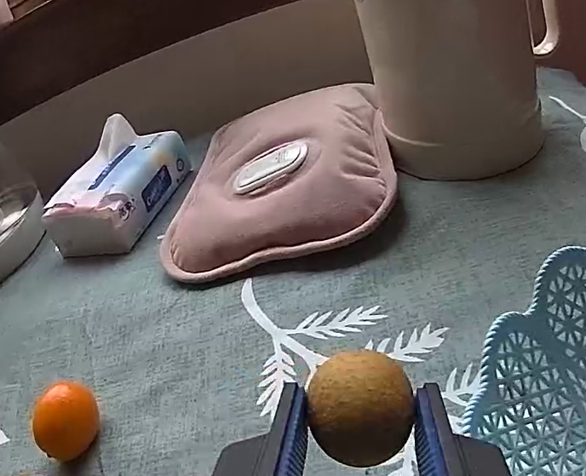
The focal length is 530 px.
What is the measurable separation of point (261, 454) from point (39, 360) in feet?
0.994

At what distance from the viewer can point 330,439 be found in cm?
11.1

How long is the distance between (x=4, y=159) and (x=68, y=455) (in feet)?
1.179

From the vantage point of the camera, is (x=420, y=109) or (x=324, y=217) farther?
(x=420, y=109)

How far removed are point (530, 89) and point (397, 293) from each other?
186mm

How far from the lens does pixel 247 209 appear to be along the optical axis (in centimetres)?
34.6

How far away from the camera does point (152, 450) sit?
24.6 centimetres

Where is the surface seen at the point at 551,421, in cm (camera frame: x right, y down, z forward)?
(9.3, 6.7, 16.6)

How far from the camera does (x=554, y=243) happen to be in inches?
10.49

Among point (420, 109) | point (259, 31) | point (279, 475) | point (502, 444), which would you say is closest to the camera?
point (279, 475)

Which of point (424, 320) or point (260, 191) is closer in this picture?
point (424, 320)

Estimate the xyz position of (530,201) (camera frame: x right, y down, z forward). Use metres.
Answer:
(0.148, -0.025, 0.304)

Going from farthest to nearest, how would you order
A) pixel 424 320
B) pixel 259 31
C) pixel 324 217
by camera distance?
pixel 259 31 → pixel 324 217 → pixel 424 320

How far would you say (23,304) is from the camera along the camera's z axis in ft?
1.334

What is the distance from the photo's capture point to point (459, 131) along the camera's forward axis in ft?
1.117

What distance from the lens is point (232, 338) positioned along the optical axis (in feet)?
0.953

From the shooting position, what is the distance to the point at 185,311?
323mm

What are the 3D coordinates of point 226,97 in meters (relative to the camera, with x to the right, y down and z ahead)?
(-0.081, -0.166, 0.603)

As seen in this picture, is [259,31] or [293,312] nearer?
[293,312]

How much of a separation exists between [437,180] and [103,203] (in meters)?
0.261

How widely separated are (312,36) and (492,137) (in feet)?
0.988

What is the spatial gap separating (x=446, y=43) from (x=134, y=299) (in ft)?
0.884

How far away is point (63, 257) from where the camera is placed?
0.453 metres
